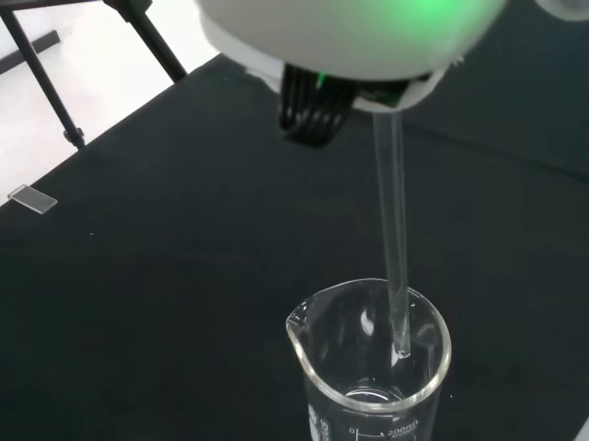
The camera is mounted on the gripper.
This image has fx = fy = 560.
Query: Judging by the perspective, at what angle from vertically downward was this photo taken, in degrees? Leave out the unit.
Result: 46
